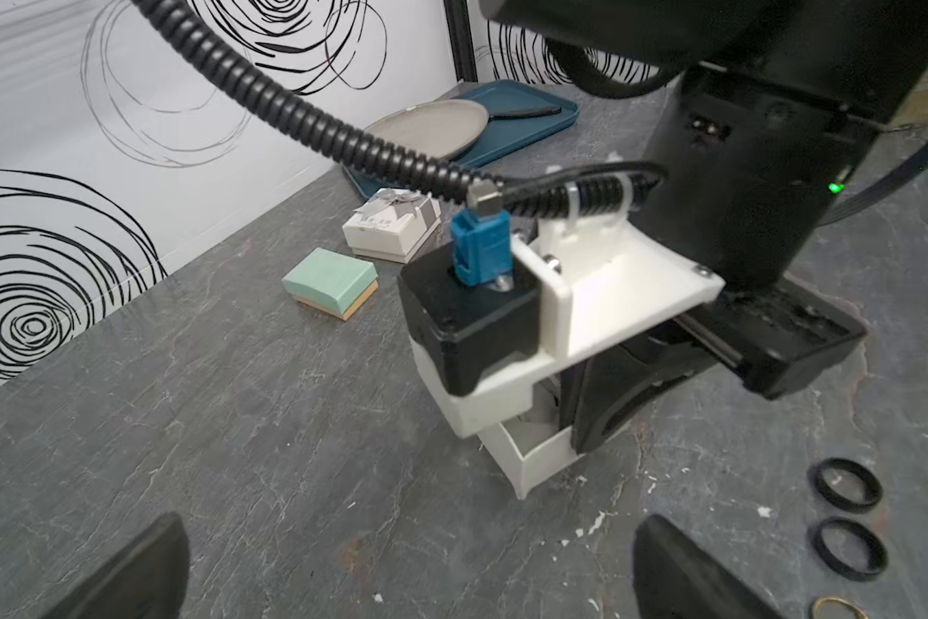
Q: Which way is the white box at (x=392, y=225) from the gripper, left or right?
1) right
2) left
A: 2) left
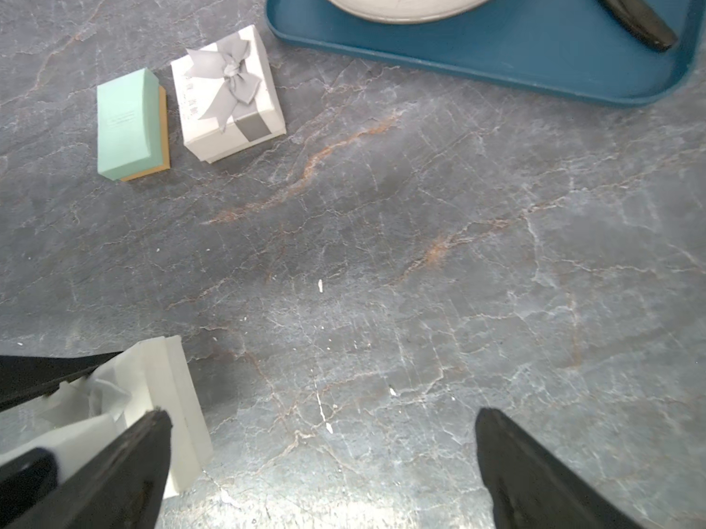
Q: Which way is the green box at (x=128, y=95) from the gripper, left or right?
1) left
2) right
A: 1) left
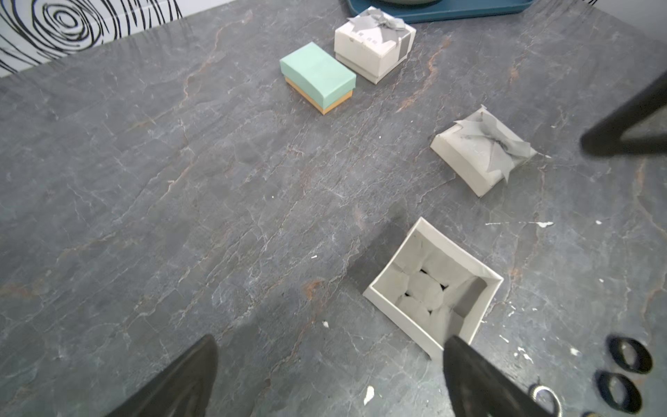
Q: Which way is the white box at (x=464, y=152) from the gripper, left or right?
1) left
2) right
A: 2) right
